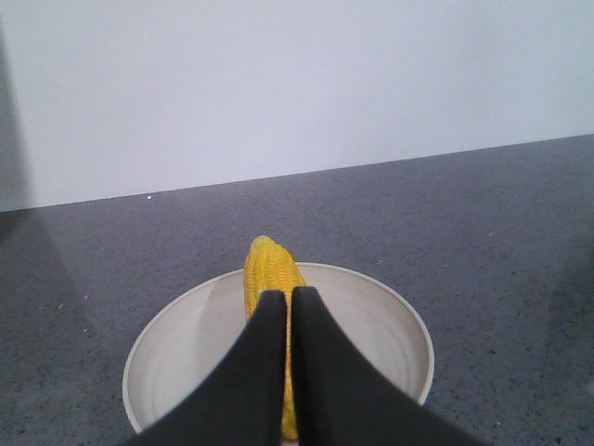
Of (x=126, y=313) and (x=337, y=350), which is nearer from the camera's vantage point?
(x=337, y=350)

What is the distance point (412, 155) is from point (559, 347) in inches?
16.35

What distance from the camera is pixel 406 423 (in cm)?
6.2

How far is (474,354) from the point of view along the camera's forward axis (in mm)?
312

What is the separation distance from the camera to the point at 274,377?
0.253ft

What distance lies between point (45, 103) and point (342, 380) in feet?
2.03

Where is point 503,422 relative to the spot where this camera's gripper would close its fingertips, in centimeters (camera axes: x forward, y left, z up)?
(14.1, -12.2, -9.4)

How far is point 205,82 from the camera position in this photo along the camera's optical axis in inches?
23.86

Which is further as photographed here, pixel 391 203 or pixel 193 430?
pixel 391 203

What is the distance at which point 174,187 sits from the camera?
0.66 metres

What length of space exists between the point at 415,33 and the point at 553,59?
218 mm

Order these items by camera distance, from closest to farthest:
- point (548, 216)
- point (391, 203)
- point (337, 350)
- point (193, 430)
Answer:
point (193, 430) < point (337, 350) < point (548, 216) < point (391, 203)

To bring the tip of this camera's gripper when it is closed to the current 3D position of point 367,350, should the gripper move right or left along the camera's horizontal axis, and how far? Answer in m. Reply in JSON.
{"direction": "right", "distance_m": 0.055}

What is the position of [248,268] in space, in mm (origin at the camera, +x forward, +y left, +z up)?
(349, 30, -49)

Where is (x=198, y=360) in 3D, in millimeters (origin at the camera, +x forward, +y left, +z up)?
(317, 62, -109)

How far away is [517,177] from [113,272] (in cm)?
48.9

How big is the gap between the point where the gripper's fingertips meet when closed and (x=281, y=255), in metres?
0.23

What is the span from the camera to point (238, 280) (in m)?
0.38

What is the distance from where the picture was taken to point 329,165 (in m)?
0.68

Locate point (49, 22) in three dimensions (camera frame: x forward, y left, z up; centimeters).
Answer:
(54.4, 28.1, 21.4)

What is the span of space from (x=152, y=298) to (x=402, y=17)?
473 millimetres

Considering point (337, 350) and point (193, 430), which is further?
point (337, 350)

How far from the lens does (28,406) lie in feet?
0.99

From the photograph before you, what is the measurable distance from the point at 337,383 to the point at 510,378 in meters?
0.27

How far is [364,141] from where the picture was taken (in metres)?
0.68

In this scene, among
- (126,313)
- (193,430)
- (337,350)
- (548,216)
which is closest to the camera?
(193,430)

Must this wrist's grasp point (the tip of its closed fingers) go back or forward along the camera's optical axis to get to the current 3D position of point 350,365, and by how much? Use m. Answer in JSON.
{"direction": "back", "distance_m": 0.040}
